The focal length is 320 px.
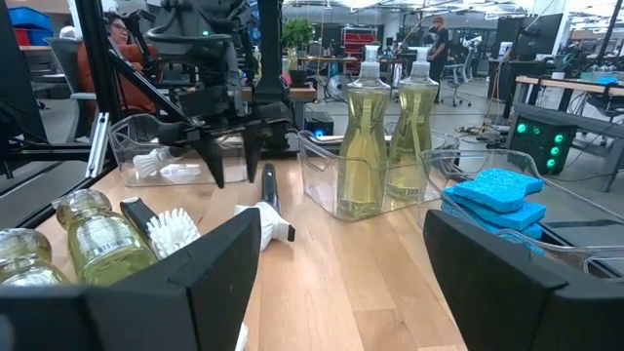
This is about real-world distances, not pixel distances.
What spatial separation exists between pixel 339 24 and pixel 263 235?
4.091m

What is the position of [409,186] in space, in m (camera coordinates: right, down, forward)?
(0.165, 0.017, 0.540)

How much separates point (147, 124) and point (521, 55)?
3838mm

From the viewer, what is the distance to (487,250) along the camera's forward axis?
0.244 feet

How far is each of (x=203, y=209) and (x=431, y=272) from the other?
1.197 feet

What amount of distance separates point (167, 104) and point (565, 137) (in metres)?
3.211

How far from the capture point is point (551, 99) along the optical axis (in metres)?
3.147

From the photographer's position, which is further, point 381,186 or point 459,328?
point 381,186

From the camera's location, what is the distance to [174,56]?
1.162ft

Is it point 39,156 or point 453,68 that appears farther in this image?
point 453,68

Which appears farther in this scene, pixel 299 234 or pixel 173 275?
pixel 299 234

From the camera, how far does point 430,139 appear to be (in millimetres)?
533

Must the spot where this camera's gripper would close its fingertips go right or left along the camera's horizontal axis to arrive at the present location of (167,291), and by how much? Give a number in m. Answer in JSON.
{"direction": "left", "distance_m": 0.036}

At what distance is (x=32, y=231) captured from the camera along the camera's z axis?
0.344 meters

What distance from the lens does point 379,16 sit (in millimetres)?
4044

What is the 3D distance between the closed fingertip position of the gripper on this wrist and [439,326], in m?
0.271

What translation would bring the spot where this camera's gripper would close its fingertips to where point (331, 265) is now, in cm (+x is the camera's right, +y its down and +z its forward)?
(1.4, 9.4, 29.1)

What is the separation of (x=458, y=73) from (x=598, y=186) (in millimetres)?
2418

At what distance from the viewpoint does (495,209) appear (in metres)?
0.371

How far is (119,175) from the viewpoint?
0.658 meters

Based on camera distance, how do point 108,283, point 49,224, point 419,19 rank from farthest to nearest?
point 419,19 → point 49,224 → point 108,283

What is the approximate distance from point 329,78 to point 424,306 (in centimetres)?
398.9

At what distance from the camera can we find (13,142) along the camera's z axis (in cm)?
75.5

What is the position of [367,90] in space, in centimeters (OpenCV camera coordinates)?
(7.9, -12.4, 45.5)

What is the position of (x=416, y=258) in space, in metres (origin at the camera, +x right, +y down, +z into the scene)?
(0.138, 0.109, 0.417)

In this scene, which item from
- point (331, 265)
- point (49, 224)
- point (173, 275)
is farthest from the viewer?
point (49, 224)

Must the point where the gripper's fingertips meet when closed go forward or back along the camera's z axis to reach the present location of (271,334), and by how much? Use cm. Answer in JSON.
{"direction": "forward", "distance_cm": 19.2}
